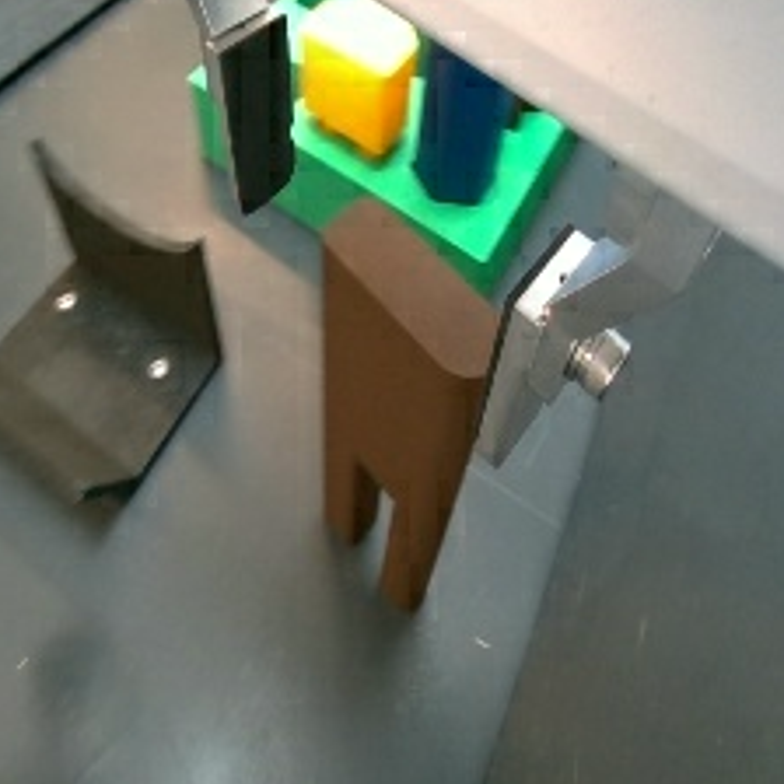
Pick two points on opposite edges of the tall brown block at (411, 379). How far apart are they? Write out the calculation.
Actual size ≈ 14.9 cm
Endpoints: (410, 232), (415, 606)
Apparent size = sqrt((415 - 410)^2 + (606 - 232)^2) = 374 px
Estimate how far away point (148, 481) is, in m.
0.300
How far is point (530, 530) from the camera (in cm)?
29.4
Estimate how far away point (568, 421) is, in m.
0.324
